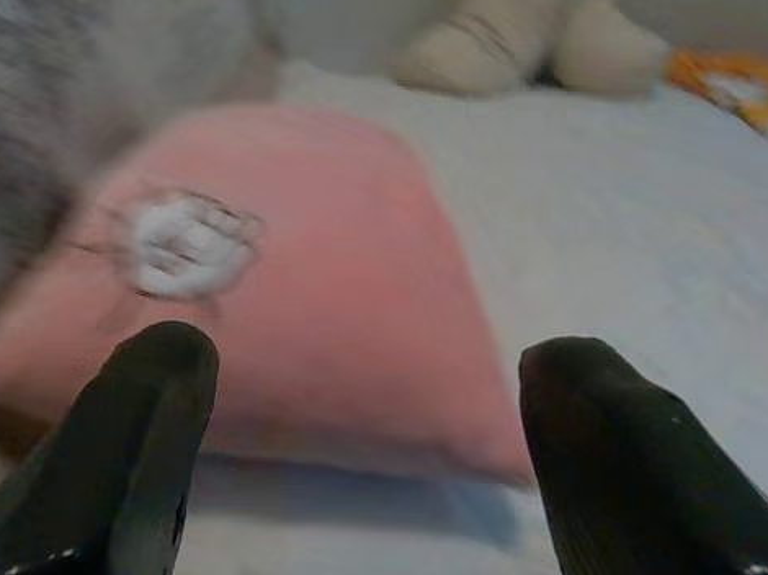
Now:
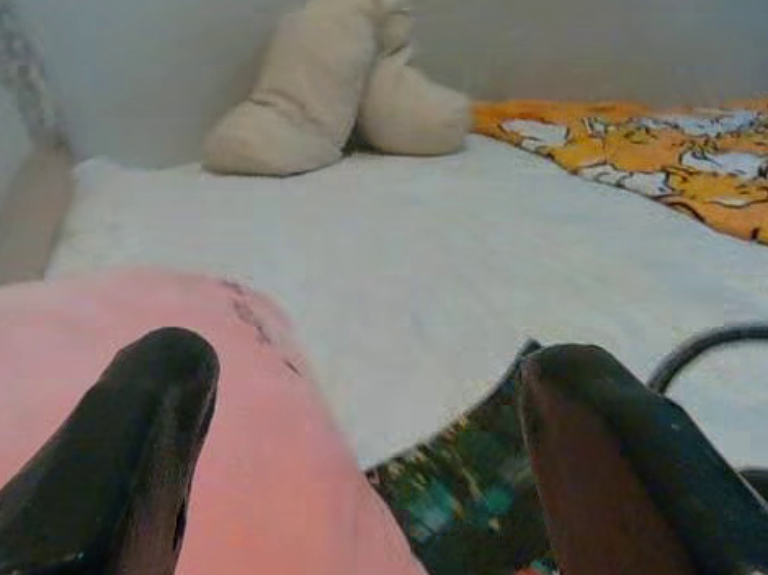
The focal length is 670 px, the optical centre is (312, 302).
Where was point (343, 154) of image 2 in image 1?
[528, 85]
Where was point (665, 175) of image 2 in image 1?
out of view
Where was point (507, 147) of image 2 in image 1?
[697, 100]
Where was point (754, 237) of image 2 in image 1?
out of view
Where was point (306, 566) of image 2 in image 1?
[385, 250]
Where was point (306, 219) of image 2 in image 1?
[473, 130]
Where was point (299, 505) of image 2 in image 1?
[391, 228]
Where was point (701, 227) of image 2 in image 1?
out of view
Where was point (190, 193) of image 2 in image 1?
[378, 97]
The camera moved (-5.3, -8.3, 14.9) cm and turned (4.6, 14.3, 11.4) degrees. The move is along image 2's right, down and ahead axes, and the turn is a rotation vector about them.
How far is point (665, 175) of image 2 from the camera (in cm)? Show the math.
Same point in image 1: out of view, so can't triangulate
Estimated depth ≈ 99.2 cm
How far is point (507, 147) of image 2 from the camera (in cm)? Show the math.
Same point in image 1: (697, 100)
Lens distortion: small
Corrected for the turn = (697, 100) rotated by (-4.6, -14.3, -11.4) degrees = (458, 125)
Disparity in x = 458 - 507 = -49 px
Pixels from centre = 458 - 312 = 146 px
Depth = (focal length * move right - pixels from centre * move ahead) / disparity = (670 * (-5.3) - 146 * 14.9) / (-49) = (-3551 - 2175.4) / (-49) = -5726.4 / (-49) = 116.9 cm
